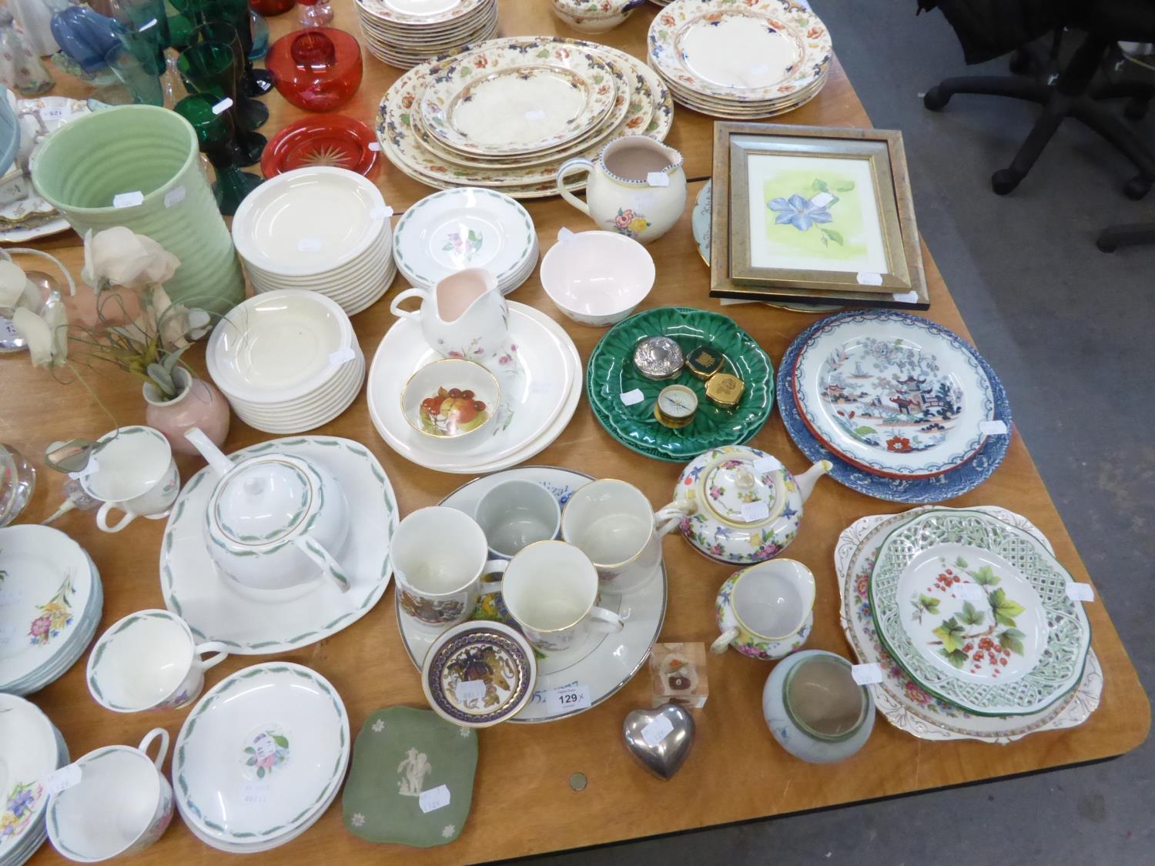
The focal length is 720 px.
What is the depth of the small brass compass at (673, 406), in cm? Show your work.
Edges: (654, 406), (698, 406)
True size ≈ 6.4 cm
Size in pixels = 698 − 654 = 44 px
Depth = focal length × true size ÷ size in pixels = 720 × 6.4 ÷ 44 = 104.7 cm
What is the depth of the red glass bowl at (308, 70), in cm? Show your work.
Edges: (266, 67), (362, 67)
True size ≈ 19.0 cm
Size in pixels = 362 − 266 = 96 px
Depth = focal length × true size ÷ size in pixels = 720 × 19.0 ÷ 96 = 142.5 cm
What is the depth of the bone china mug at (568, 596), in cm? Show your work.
Edges: (529, 545), (580, 647)
True size ≈ 13.5 cm
Size in pixels = √((580 − 529)² + (647 − 545)²) = 114 px
Depth = focal length × true size ÷ size in pixels = 720 × 13.5 ÷ 114 = 85.3 cm
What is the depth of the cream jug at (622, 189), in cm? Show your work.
Edges: (556, 187), (686, 187)
True size ≈ 21.3 cm
Size in pixels = 686 − 556 = 130 px
Depth = focal length × true size ÷ size in pixels = 720 × 21.3 ÷ 130 = 118.0 cm
